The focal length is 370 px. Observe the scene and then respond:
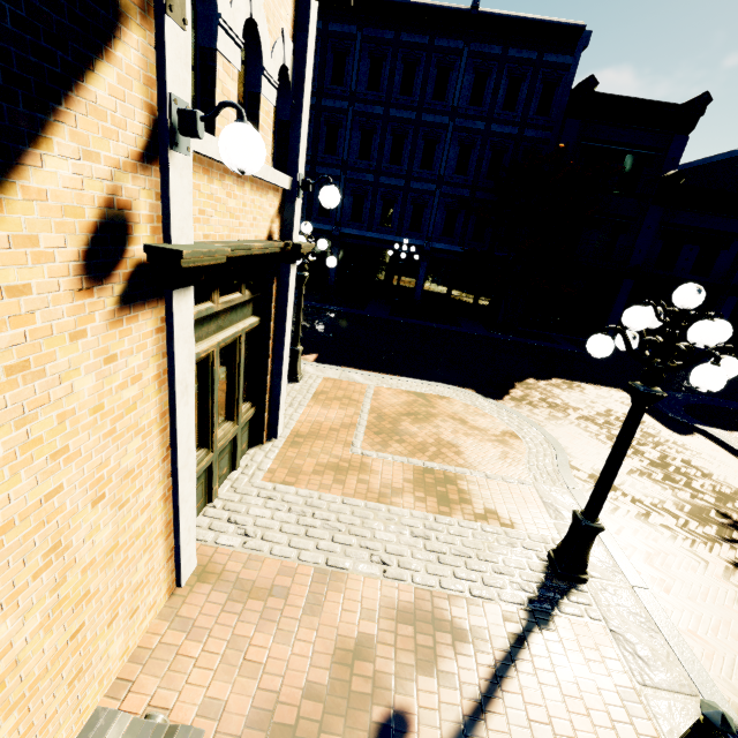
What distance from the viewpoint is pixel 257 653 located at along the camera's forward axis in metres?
3.37

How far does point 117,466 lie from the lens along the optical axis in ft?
8.54

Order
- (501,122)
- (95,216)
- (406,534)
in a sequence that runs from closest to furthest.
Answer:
(95,216) → (406,534) → (501,122)

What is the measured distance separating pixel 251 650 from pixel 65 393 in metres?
2.84

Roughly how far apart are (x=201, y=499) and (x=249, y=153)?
13.4 feet

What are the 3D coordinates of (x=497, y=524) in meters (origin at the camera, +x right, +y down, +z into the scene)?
(1.90, 2.30, 5.46)

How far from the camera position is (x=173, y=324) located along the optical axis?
2863mm

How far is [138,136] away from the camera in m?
2.27

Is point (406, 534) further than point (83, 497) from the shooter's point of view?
Yes

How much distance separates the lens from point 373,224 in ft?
65.2

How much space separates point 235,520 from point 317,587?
1.40 metres

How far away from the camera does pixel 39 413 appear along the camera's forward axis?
6.34ft

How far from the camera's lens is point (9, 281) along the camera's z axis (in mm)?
1668

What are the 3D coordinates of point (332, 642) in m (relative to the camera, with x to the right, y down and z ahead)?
(-0.35, 2.64, 3.55)

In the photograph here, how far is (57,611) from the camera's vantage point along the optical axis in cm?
229

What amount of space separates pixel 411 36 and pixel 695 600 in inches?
876

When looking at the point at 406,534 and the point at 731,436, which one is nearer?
the point at 406,534

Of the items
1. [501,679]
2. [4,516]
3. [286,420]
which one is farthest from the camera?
[286,420]

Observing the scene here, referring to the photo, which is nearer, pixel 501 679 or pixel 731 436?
pixel 501 679

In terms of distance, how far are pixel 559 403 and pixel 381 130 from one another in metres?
15.7

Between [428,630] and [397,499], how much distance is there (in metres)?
1.95

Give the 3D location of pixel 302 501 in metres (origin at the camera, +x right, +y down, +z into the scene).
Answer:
(-0.95, 1.88, 5.26)

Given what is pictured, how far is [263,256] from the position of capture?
471 centimetres
